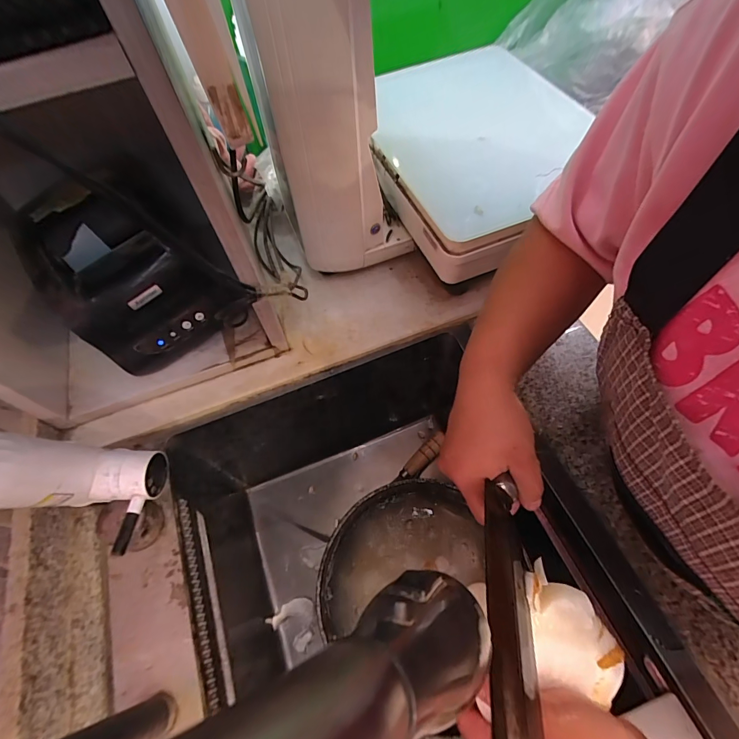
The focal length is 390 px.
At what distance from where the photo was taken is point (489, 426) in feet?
0.958

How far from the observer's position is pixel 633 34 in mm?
496

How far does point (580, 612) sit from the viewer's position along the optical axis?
269 mm

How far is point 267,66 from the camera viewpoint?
1.081ft

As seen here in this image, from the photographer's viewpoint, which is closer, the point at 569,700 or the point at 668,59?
the point at 668,59

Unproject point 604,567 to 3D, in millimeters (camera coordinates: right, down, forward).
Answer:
(218, 183, 363)

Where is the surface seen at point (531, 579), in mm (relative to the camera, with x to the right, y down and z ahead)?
(115, 149, 278)

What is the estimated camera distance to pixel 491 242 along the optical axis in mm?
414

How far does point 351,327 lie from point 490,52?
516mm

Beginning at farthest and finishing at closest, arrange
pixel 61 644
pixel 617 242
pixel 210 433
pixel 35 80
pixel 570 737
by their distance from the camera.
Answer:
pixel 210 433, pixel 61 644, pixel 617 242, pixel 570 737, pixel 35 80

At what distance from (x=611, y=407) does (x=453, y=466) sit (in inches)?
4.72

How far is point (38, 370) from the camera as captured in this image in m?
0.410

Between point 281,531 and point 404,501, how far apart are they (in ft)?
0.843

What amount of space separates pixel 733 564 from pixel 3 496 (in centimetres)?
43.2

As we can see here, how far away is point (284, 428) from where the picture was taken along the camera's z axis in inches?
21.52

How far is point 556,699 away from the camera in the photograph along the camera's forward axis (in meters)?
0.243

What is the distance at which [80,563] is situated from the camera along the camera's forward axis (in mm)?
385

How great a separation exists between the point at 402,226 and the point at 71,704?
0.595 m

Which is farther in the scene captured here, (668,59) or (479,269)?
(479,269)

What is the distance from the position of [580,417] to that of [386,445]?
1.073ft

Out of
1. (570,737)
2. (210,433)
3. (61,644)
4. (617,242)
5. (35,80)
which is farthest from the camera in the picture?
(210,433)

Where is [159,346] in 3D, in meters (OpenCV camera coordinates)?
(-0.224, -0.025, 0.414)
